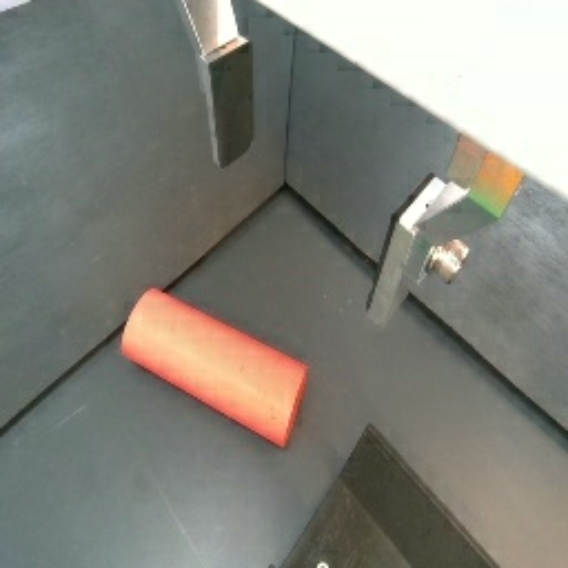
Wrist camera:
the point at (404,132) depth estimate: 0.34 metres
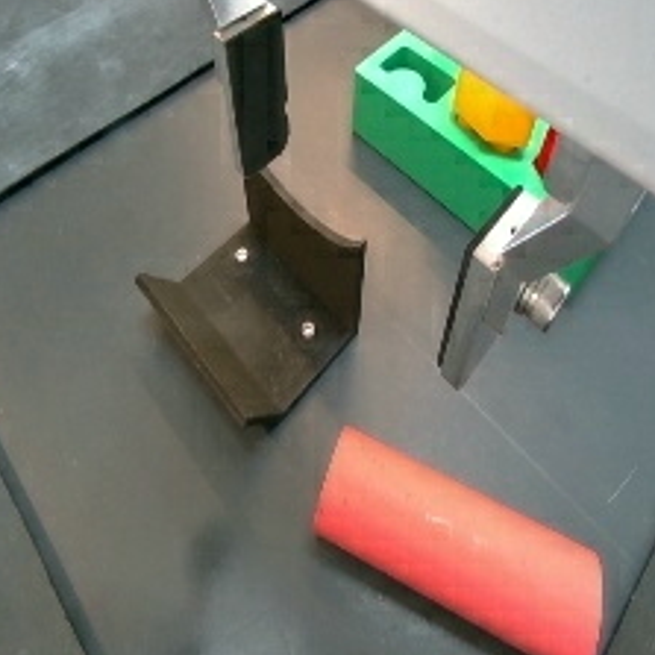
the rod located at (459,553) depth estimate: 0.24 metres
